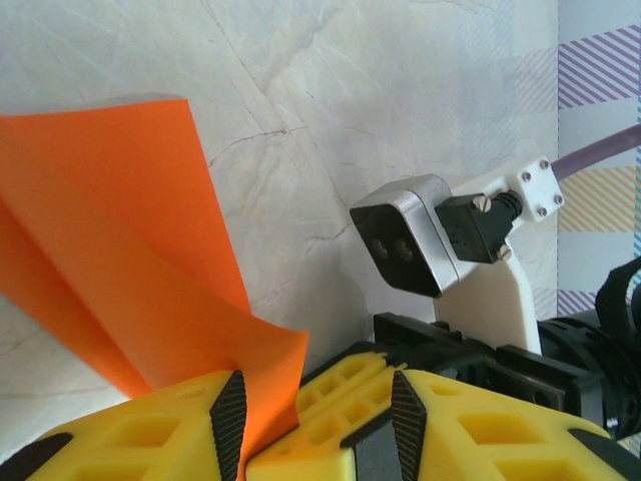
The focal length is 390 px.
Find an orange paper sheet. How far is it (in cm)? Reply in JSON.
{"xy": [116, 255], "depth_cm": 9.6}
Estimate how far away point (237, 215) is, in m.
0.14
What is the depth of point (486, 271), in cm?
14.5
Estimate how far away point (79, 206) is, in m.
0.09
